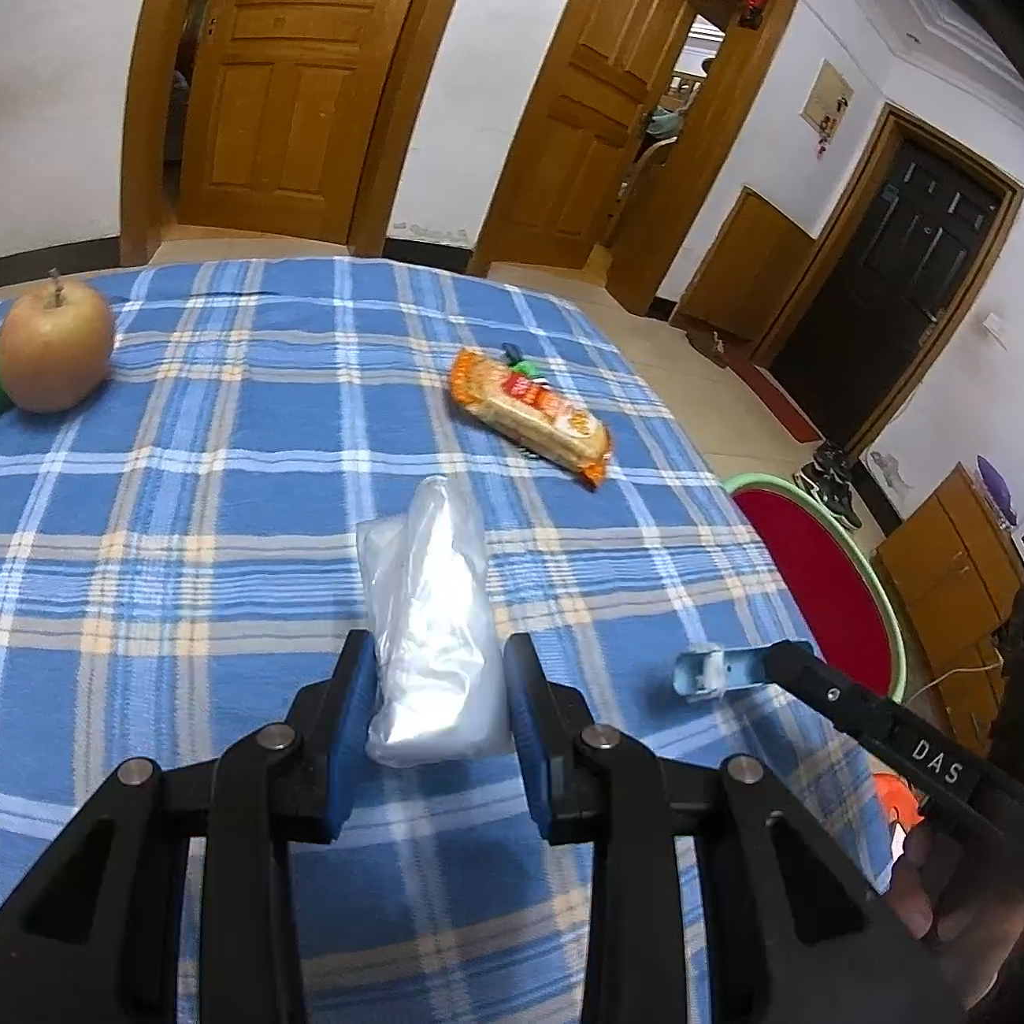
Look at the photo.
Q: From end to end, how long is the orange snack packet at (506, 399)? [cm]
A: approximately 9.8 cm
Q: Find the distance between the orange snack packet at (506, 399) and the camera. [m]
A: approximately 0.245 m
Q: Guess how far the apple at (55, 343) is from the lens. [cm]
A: approximately 15.5 cm
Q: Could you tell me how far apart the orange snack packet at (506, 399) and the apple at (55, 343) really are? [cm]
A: approximately 22.8 cm
